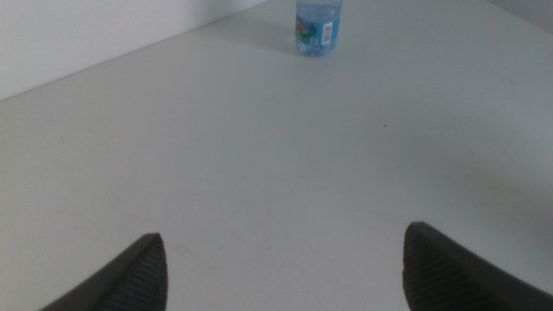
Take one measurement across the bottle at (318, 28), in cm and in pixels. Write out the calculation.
Physical size ≈ 6.2 cm
Edges: (295, 28), (338, 28)
Size in pixels = 338 - 295 = 43 px
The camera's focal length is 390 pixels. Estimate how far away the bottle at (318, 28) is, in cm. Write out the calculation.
Depth = focal length · physical size / size in pixels = 390 · 6.2 / 43 = 56.2 cm
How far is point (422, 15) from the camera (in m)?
0.673
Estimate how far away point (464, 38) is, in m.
0.630
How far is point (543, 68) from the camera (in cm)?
57.9
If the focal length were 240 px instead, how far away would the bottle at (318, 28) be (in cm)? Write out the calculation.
Depth = focal length · physical size / size in pixels = 240 · 6.2 / 43 = 34.6 cm
